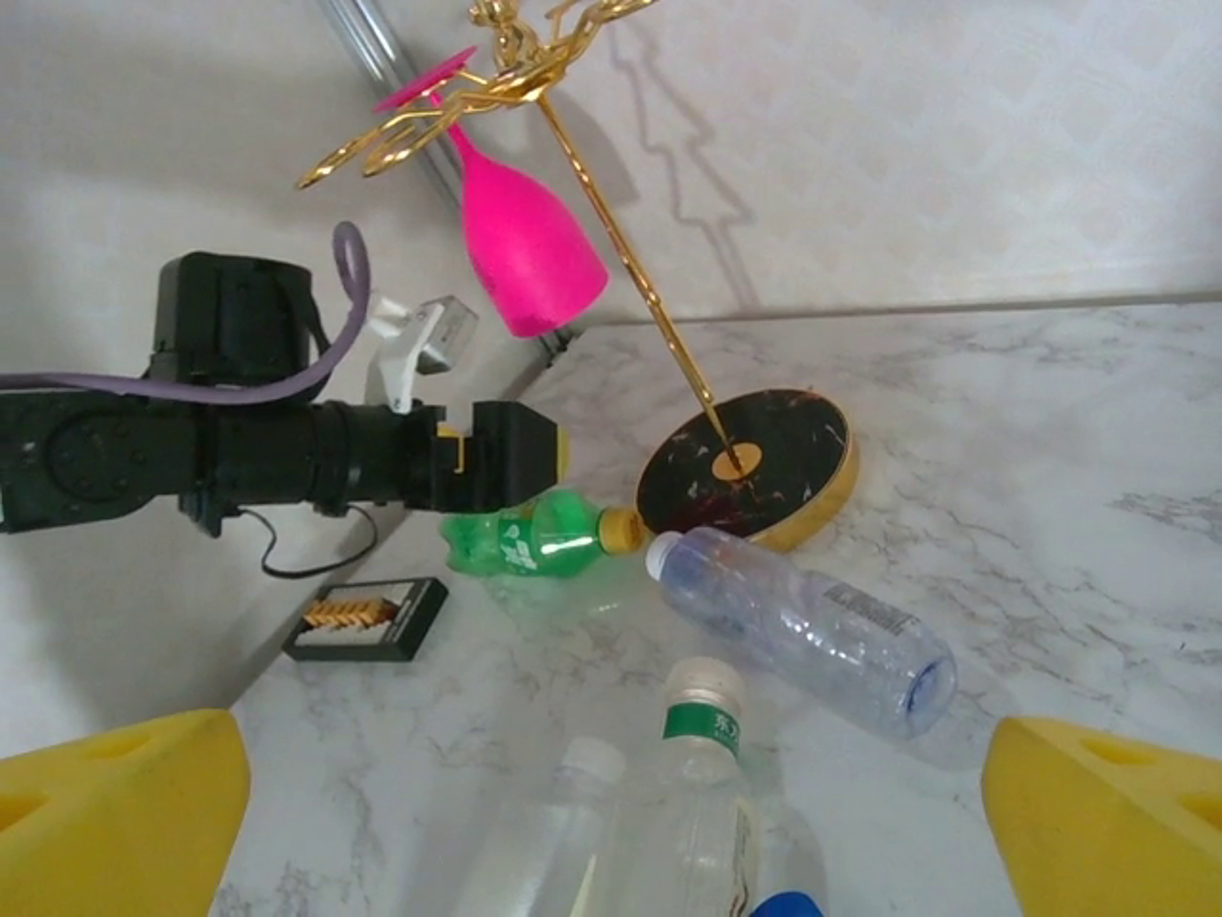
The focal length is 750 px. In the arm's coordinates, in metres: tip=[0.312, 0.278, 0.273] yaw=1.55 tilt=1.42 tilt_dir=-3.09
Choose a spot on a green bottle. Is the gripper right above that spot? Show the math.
Green bottle: pixel (516, 541)
Spot straight below the gripper: below the image
Error right in the image ≈ -0.172 m
Error up in the image ≈ 0.336 m
Image right, in the arm's axes = (cos(yaw), sin(yaw)) = (cos(1.55), sin(1.55)) = (0.021, 1.000)
Image up, in the arm's axes = (-sin(yaw), cos(yaw)) = (-1.000, 0.021)
Move = error right × image right + error up × image up = -0.172 × (0.021, 1.000) + 0.336 × (-1.000, 0.021) = (-0.340, -0.165) m
Target = tip + move = (0.312, 0.278) + (-0.340, -0.165) = (-0.028, 0.113) m
Distance to move = √((-0.340)² + (-0.165)²) = 0.378 m
Lined up (within 0.02 m)? 0.378 ≥ 0.02, so no
